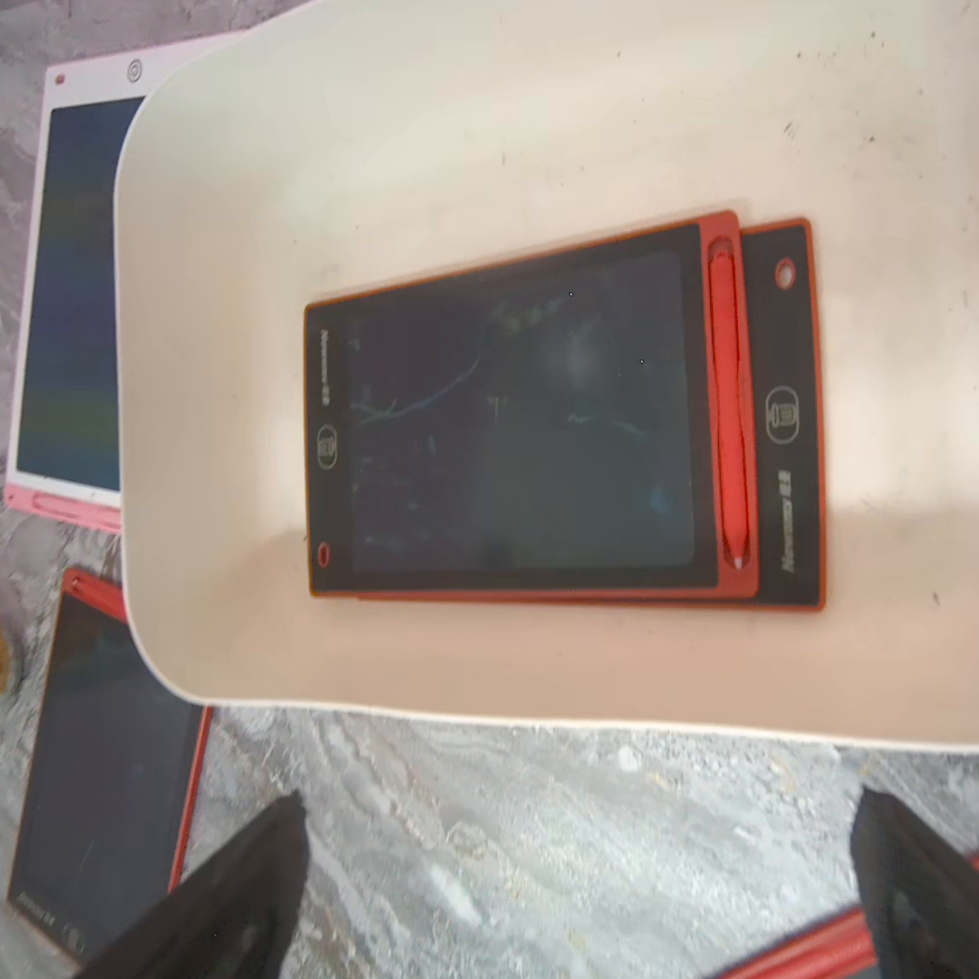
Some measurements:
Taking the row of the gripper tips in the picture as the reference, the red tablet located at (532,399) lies above it.
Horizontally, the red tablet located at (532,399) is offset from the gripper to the left.
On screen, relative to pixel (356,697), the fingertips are lower.
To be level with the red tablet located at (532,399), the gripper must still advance 0.192 m.
